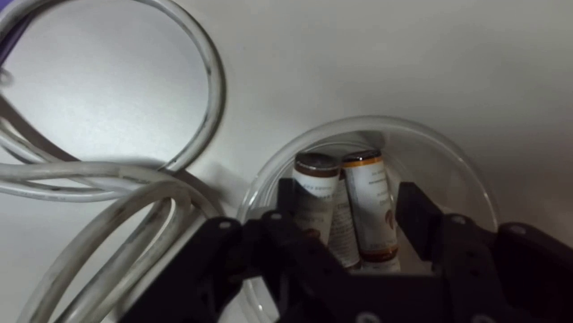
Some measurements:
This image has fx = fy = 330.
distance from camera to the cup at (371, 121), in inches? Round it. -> The camera is 8 in from the cup at (371, 121).
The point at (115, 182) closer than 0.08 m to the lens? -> no
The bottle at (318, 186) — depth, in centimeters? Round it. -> Around 16 cm.
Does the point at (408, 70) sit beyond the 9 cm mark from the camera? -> yes
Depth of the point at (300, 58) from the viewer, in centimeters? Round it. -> Estimated at 21 cm.
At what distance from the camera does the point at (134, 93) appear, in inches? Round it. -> About 8 in.
